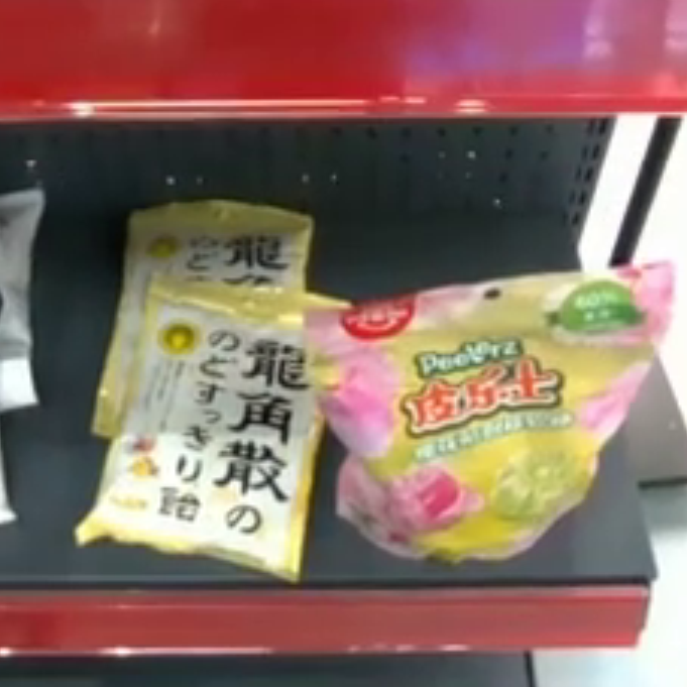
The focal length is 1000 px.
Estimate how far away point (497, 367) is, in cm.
49.2
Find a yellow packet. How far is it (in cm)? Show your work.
Location: (213, 452)
Endpoints: (129, 407), (319, 441)
Size in pixels = √((319 − 129)² + (441 − 407)²) = 193 px
Physical size ≈ 12.1 cm
Depth = focal length × physical size / size in pixels = 1000 × 12.1 / 193 = 62.7 cm
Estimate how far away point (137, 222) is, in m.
0.736
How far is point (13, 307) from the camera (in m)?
0.670
